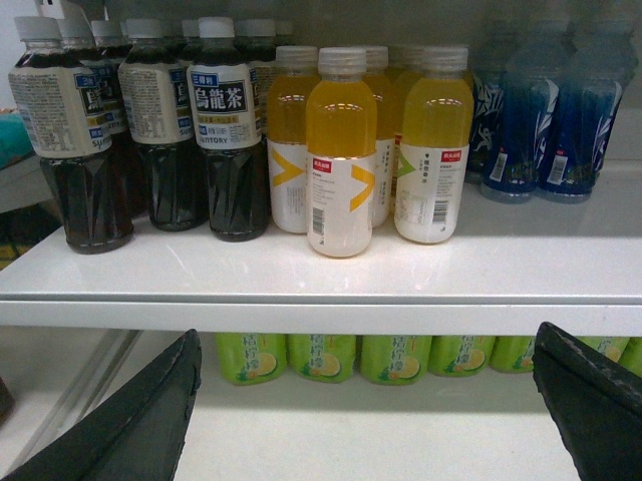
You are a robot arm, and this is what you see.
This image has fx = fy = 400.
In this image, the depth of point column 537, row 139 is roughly 48.3 centimetres.
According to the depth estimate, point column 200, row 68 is 34.5 centimetres from the camera.
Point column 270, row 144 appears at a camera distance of 39.6 centimetres.
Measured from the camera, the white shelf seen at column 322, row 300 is 34.6 centimetres away.
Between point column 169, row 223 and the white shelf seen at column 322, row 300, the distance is 20.5 centimetres.
